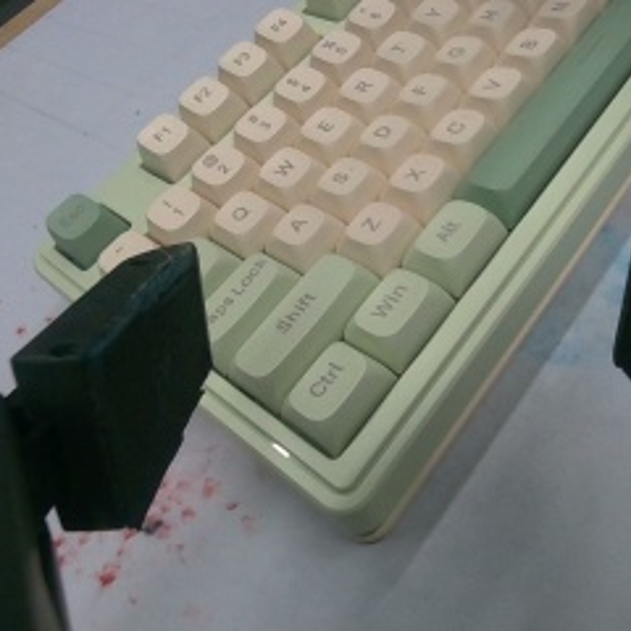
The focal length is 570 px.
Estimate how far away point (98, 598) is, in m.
0.14
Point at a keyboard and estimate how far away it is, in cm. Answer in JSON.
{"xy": [393, 164], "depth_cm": 15.9}
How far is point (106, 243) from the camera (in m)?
0.17
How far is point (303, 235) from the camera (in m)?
0.15
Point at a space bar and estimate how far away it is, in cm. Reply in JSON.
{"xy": [521, 161], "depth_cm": 14.5}
